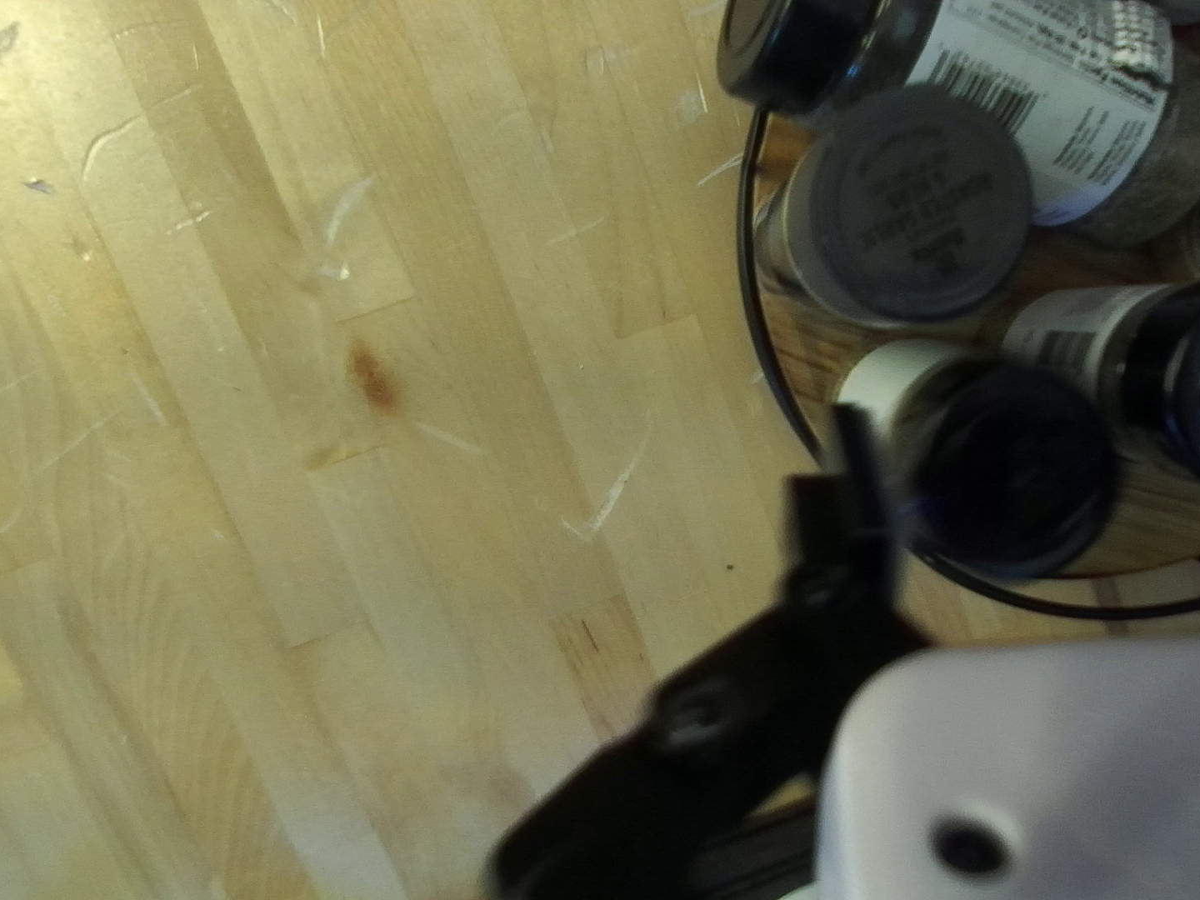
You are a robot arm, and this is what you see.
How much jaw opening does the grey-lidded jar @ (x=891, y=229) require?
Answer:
0.055 m
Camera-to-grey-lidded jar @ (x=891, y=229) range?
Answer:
0.198 m
